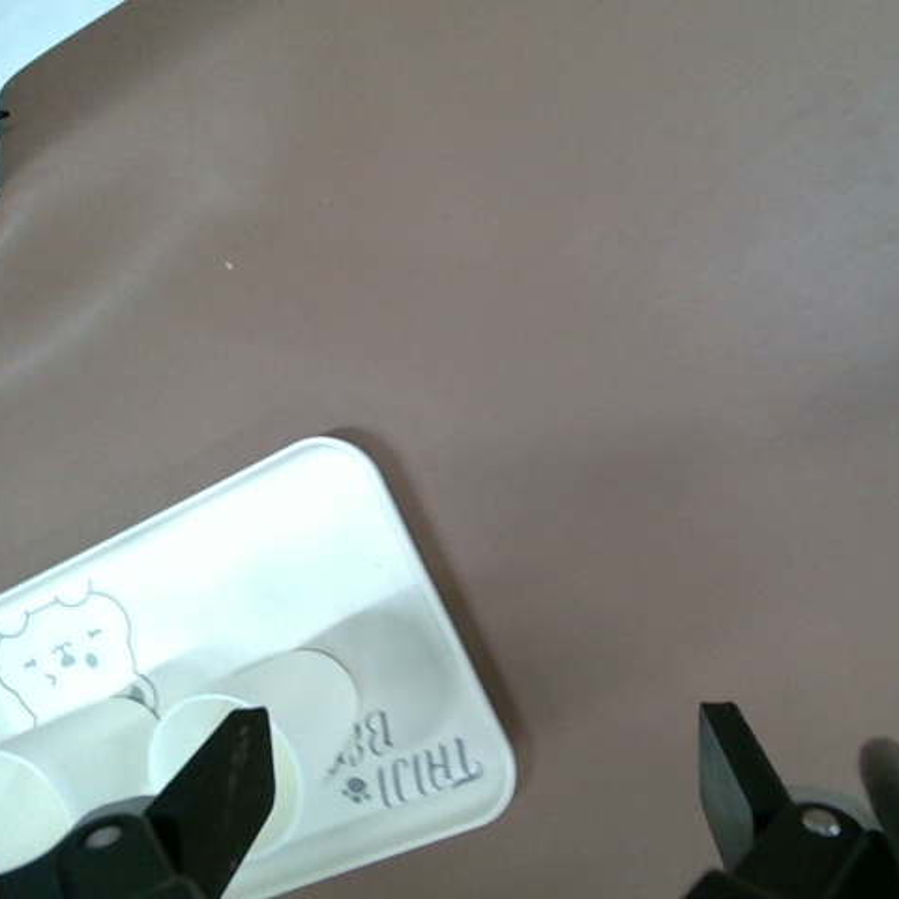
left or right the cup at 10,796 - left
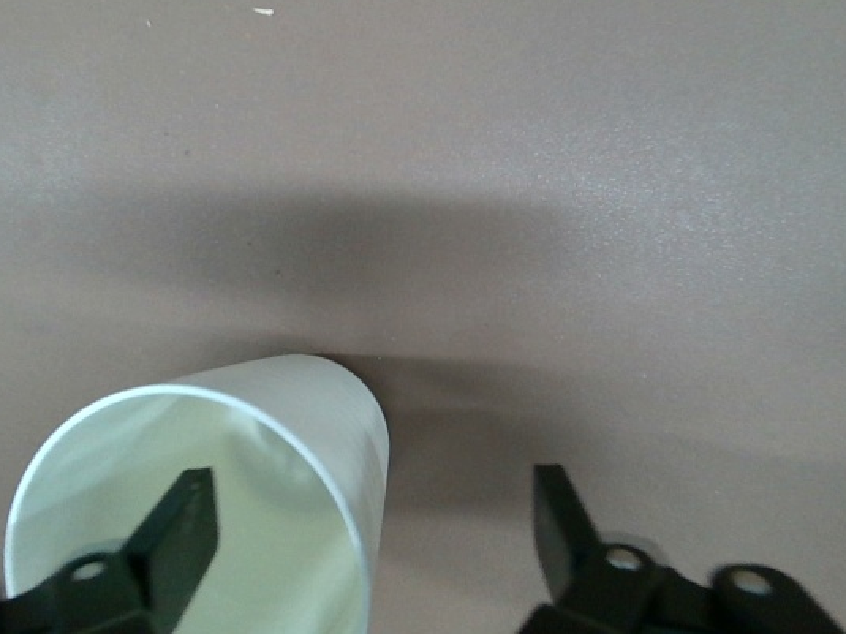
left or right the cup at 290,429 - left
